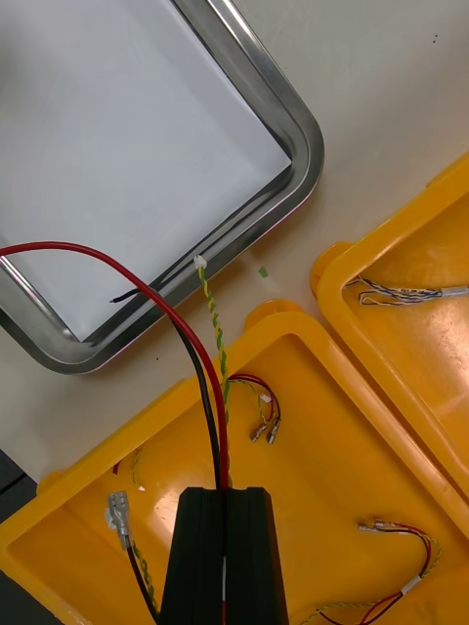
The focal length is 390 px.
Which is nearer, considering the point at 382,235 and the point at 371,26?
the point at 382,235

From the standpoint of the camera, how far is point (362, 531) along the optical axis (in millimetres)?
348

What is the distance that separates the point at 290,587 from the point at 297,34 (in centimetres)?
46.5

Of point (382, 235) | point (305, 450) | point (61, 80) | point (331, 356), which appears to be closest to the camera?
point (382, 235)

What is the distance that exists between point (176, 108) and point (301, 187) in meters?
0.10

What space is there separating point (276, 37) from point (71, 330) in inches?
10.14

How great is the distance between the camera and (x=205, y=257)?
0.885 feet

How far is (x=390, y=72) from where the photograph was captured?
0.845 ft

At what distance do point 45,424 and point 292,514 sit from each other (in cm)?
23.4

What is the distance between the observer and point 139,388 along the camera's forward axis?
32.4cm

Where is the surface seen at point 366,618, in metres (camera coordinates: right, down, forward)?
(0.136, 0.296, 0.368)

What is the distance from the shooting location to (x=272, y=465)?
33.4 centimetres

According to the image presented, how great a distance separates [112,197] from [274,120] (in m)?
0.13

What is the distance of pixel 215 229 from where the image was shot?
282mm

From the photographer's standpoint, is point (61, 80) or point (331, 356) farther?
point (61, 80)

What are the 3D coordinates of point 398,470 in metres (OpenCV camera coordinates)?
(0.149, 0.137, 0.331)

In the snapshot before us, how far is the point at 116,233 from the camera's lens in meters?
0.29

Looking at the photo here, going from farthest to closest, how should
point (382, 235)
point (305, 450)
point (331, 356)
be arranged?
point (305, 450), point (331, 356), point (382, 235)

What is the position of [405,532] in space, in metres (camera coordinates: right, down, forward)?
(0.161, 0.198, 0.342)

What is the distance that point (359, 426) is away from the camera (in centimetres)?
32.2

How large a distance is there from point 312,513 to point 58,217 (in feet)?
1.08

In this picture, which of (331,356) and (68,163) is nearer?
(331,356)

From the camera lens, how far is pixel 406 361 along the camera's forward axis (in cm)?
30.7
